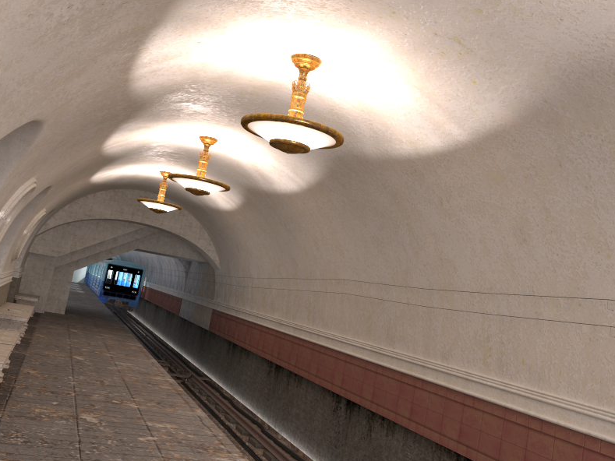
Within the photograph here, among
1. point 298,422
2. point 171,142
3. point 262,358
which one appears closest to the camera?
point 171,142

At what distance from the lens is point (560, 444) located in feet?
21.2

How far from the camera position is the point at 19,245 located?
46.5ft

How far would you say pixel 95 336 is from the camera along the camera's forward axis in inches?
659

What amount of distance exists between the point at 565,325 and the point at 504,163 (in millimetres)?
1650

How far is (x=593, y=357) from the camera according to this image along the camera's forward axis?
20.4 ft

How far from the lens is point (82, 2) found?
12.7 ft

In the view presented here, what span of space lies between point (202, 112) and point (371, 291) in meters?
3.76

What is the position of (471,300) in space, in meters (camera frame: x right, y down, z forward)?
(1.92, 0.83, 8.08)

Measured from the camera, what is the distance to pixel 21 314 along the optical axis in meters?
13.4

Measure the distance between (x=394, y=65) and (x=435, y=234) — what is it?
2.81 meters

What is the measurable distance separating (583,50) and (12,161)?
5430 millimetres

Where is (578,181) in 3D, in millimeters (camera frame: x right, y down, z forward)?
(2317, -422, 5814)

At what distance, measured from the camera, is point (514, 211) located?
6.84m

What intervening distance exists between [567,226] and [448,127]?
4.92 feet

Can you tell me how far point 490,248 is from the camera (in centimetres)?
749

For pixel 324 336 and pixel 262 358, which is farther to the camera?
pixel 262 358

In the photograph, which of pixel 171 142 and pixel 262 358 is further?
pixel 262 358

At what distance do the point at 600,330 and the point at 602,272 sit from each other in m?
0.54

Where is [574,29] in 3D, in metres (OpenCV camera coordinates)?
(1.82, -1.37, 4.61)

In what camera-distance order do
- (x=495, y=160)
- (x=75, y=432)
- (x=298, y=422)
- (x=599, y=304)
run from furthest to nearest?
(x=298, y=422) > (x=75, y=432) > (x=495, y=160) > (x=599, y=304)

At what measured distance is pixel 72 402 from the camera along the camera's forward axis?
861 cm

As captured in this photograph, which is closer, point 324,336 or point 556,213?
point 556,213
